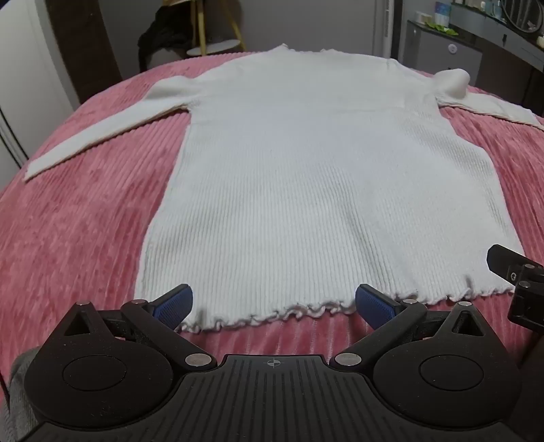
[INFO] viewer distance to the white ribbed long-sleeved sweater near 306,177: 0.240 metres
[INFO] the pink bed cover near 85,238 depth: 0.233 metres
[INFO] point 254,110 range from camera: 0.334 metres
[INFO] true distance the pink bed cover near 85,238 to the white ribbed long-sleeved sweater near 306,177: 0.252 metres
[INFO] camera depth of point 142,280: 0.189 metres
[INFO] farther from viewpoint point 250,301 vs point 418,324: Point 250,301
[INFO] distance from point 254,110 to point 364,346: 0.336 metres
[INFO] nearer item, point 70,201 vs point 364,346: Point 364,346
